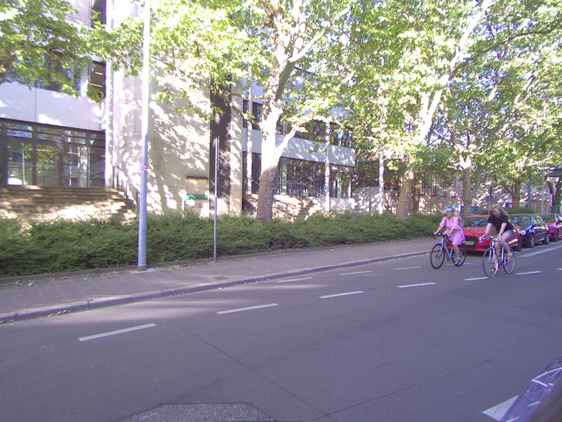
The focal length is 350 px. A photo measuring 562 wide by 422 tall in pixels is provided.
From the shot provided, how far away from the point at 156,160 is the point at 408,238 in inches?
487

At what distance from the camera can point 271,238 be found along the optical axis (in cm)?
1079

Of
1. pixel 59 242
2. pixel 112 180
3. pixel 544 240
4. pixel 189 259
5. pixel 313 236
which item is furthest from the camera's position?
pixel 544 240

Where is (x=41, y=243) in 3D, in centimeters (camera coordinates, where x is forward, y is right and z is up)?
(732, -520, -69)

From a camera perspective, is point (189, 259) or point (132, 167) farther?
point (132, 167)

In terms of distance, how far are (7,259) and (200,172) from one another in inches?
472

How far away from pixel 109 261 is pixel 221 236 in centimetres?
315

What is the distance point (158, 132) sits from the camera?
16.4 meters

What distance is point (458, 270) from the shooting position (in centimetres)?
914

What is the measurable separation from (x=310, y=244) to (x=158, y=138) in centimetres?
925

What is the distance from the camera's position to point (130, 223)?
951 cm

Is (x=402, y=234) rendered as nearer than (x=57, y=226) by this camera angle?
No

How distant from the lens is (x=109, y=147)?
51.8 ft

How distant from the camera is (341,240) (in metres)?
13.6

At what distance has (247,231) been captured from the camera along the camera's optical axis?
35.1 ft

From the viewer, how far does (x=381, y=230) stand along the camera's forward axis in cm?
1538

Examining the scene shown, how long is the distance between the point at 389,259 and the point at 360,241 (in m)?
2.72

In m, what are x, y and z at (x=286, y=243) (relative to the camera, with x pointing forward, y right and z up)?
(11.36, 0.18, -1.00)

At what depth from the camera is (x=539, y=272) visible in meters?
8.85

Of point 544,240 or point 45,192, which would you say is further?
point 544,240

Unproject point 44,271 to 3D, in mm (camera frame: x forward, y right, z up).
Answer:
(6827, -4783, -1175)

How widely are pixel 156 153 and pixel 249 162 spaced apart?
21.0ft

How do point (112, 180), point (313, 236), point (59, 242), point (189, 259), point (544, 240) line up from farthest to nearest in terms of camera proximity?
point (544, 240)
point (112, 180)
point (313, 236)
point (189, 259)
point (59, 242)
